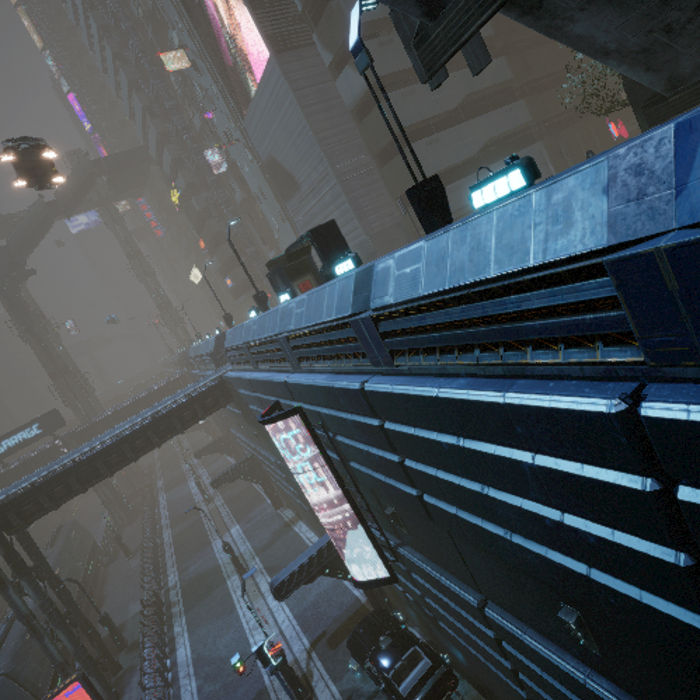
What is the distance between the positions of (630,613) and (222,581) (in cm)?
2982

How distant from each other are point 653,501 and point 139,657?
2919 centimetres

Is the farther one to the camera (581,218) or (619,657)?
(619,657)

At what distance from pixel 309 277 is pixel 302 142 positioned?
13368 mm

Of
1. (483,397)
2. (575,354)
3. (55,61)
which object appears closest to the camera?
(575,354)

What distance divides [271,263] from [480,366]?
1540 cm

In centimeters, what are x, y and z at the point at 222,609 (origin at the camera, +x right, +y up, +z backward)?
(-731, -1495, -2783)

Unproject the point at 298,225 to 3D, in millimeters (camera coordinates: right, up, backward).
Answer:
(-4017, 9902, -35013)

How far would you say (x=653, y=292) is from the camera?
3.79 metres

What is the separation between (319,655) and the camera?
67.5 feet

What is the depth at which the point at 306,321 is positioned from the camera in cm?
1218

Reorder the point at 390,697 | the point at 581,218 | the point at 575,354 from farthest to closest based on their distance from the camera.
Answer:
the point at 390,697
the point at 575,354
the point at 581,218

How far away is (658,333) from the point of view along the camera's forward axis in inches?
155

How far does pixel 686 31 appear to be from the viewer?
328 inches

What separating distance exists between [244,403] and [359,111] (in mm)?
19237

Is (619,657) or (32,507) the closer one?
(619,657)

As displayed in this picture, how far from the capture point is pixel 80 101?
7600 cm

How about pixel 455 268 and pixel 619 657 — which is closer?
pixel 455 268

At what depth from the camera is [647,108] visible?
1091 centimetres

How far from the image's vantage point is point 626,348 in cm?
437

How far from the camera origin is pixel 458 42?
24.1 feet

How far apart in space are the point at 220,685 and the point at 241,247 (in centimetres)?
4072

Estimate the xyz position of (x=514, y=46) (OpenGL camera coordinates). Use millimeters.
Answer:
(11996, 22179, -30552)
